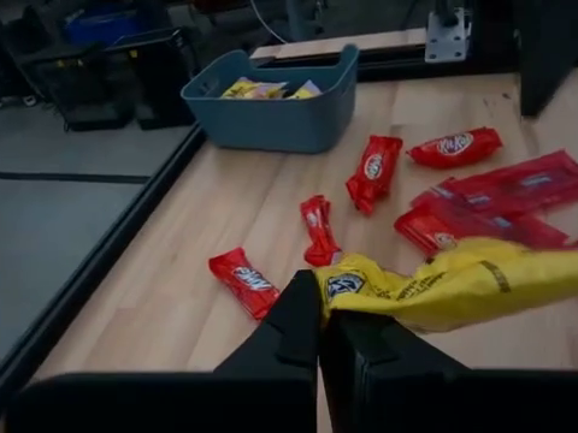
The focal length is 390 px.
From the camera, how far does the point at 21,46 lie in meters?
2.992

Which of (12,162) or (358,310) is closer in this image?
(358,310)

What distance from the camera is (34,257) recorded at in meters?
1.775

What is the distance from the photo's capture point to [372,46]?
630 mm

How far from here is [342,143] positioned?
0.467m

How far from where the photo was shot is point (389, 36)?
0.654 m

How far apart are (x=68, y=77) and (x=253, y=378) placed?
2998 mm

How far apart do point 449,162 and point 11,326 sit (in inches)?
68.43

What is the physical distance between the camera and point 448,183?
37.5cm

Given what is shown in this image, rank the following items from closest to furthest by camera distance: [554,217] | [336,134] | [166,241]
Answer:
[554,217], [166,241], [336,134]

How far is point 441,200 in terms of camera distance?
35.6 centimetres

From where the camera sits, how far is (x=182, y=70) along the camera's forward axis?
7.331ft

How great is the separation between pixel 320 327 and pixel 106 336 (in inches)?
12.07

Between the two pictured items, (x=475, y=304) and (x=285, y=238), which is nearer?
(x=475, y=304)

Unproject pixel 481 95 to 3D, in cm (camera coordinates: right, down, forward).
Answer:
(23.3, -14.7, 48.1)

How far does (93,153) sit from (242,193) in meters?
2.354

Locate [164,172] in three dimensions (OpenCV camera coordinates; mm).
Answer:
(-152, -53, 469)

